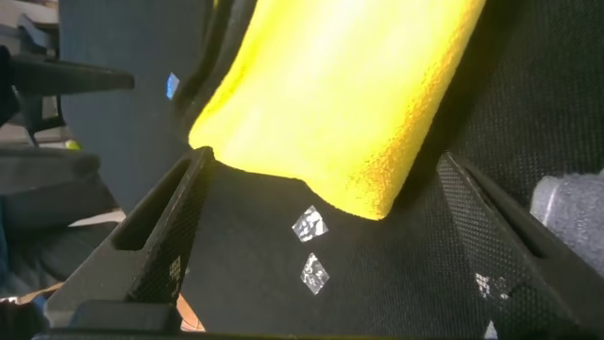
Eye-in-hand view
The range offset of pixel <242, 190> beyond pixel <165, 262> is 17.5 cm.
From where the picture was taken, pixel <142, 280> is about 7.0 cm away.
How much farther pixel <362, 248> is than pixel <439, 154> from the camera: 3.7 cm.
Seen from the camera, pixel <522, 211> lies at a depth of 9.0 cm.
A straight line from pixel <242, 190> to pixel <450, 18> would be 19.2 cm long.
